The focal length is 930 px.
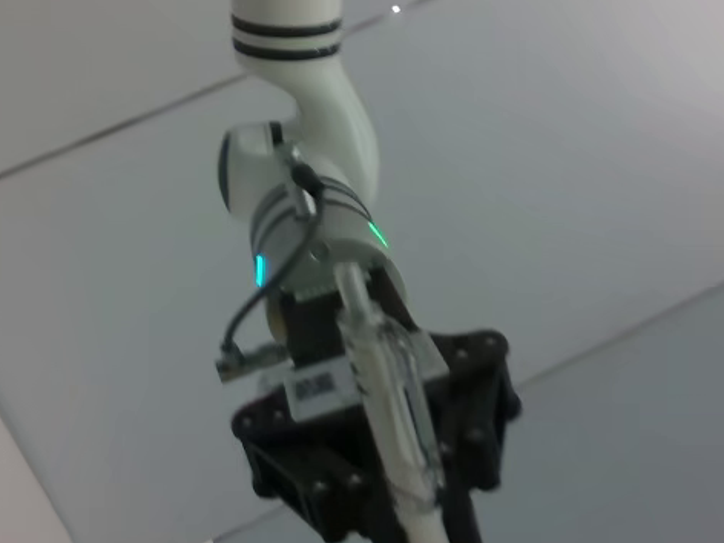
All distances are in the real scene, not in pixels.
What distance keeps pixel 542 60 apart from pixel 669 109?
0.517ft

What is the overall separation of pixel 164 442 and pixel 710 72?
65.3 centimetres

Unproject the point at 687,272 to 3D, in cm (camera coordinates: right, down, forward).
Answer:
(35.1, 0.1, 100.9)

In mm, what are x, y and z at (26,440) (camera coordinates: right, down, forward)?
(-297, 150, 829)

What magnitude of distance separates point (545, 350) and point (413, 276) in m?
0.177

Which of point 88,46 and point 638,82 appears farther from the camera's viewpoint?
point 638,82

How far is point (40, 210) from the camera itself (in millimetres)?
780

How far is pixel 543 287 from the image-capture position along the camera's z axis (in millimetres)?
957

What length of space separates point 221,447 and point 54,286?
21.9cm

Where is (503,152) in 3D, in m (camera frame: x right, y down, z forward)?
(0.137, -0.115, 0.901)

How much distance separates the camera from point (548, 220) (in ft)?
3.074

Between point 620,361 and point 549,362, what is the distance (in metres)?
0.072

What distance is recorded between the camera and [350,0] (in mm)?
809

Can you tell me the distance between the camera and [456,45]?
0.852 m

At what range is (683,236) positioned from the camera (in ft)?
3.267

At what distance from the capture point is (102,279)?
812 millimetres

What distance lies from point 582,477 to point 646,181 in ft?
1.072

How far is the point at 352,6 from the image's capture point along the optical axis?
81.0 centimetres

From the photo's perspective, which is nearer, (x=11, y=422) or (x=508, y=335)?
(x=11, y=422)

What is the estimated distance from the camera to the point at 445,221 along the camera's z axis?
0.901 metres
